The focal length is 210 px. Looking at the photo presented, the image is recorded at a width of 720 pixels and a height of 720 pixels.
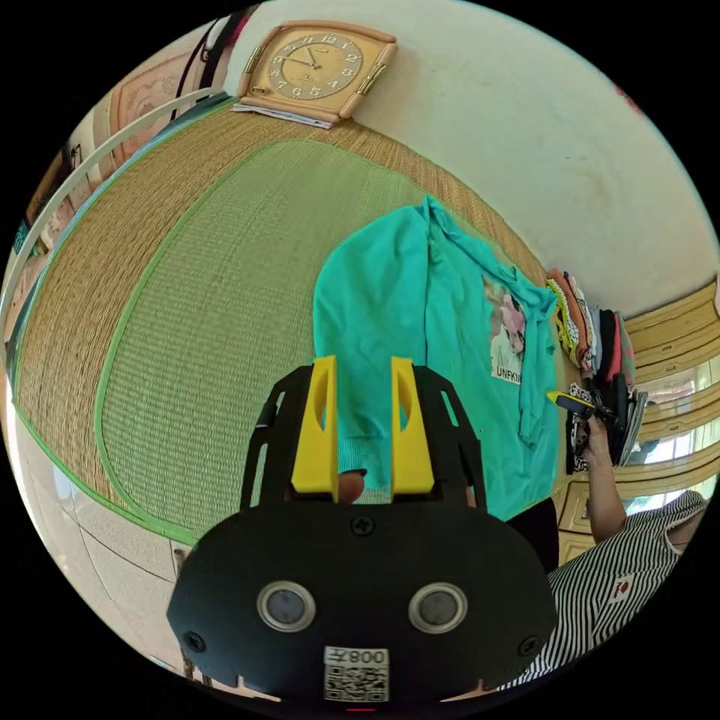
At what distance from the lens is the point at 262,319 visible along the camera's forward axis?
0.23 m

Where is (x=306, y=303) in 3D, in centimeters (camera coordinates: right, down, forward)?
(-7.4, -8.0, 25.5)

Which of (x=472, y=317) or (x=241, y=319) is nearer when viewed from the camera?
(x=241, y=319)

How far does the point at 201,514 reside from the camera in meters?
0.15

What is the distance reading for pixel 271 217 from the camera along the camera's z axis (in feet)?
0.83

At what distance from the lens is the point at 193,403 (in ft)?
0.59

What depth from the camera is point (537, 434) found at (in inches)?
16.58

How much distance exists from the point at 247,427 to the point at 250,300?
0.486 feet

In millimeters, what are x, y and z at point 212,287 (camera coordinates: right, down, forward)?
(-185, -95, 206)

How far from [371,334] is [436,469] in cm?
22.1

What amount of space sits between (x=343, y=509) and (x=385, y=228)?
14.91 inches

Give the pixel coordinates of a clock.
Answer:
(314,67)

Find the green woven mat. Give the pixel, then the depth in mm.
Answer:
[187,315], 189 mm

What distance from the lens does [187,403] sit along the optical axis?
17.6 centimetres

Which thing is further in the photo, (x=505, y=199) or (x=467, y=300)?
(x=505, y=199)

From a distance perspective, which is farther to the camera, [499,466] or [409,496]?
[499,466]

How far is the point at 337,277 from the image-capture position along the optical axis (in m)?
0.27

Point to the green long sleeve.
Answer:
[450,315]

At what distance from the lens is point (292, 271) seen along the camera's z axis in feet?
0.83

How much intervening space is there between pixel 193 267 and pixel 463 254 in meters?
0.51
